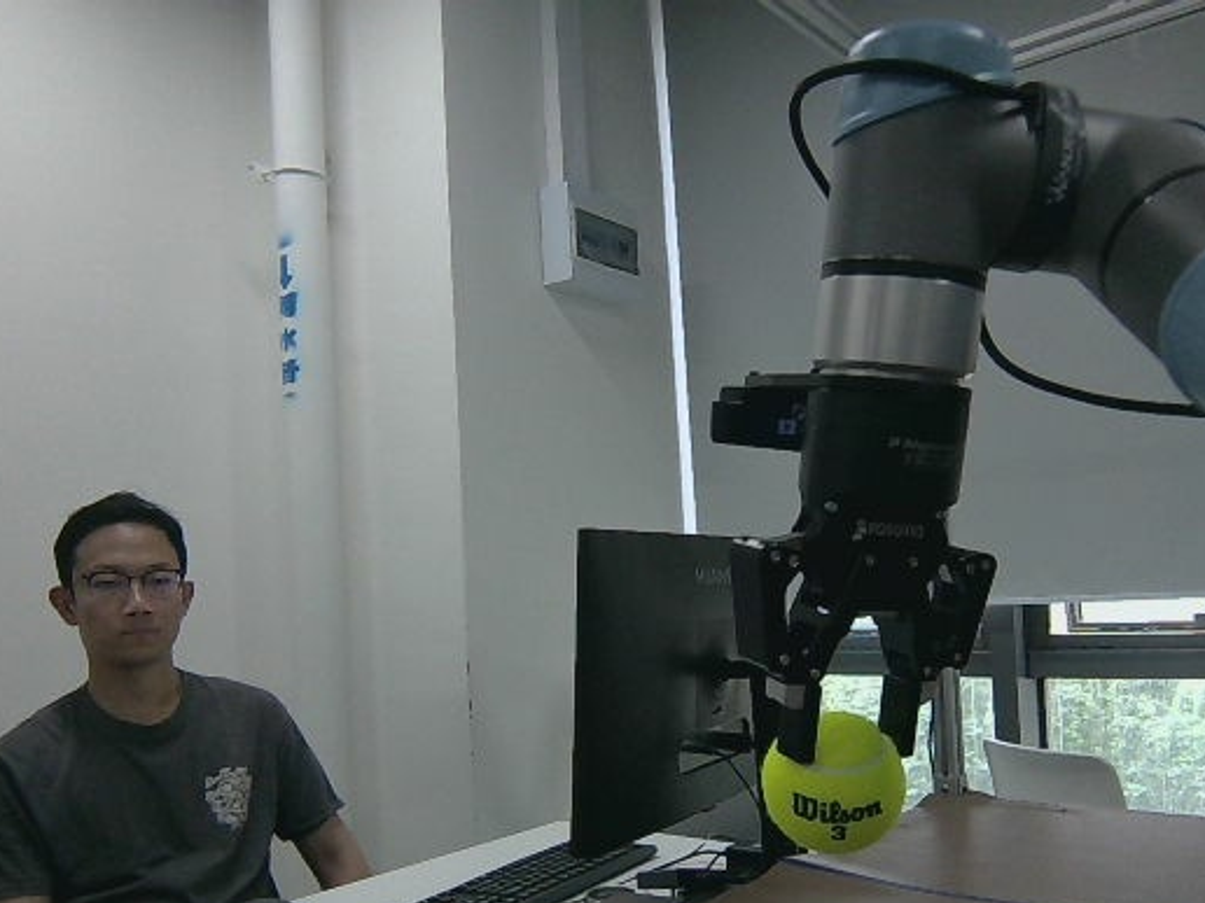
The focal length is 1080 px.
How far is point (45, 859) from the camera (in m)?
1.47
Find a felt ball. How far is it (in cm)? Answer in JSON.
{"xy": [837, 803], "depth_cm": 52.7}
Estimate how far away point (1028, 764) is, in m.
2.02
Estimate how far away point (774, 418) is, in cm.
55.4
